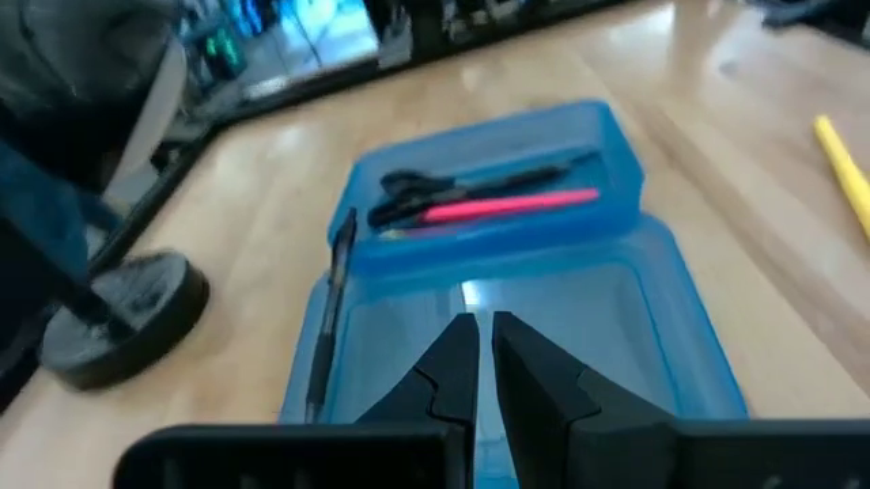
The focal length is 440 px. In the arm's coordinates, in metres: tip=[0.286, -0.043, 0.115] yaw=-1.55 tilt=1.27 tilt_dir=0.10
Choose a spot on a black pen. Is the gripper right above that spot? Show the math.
Black pen: at (328, 326)
Going straight down, the gripper lands: below the image
Error right in the image ≈ -0.110 m
Error up in the image ≈ 0.112 m
Image right, in the arm's axes = (cos(yaw), sin(yaw)) = (cos(-1.55), sin(-1.55)) = (0.021, -1.000)
Image up, in the arm's axes = (-sin(yaw), cos(yaw)) = (1.000, 0.021)
Move = error right × image right + error up × image up = -0.110 × (0.021, -1.000) + 0.112 × (1.000, 0.021) = (0.110, 0.112) m
New position = tip + move = (0.286, -0.043) + (0.110, 0.112) = (0.396, 0.069) m
Length of the move = √(0.110² + 0.112²) = 0.157 m
Lined up (within 0.02 m)? 0.157 ≥ 0.02, so no
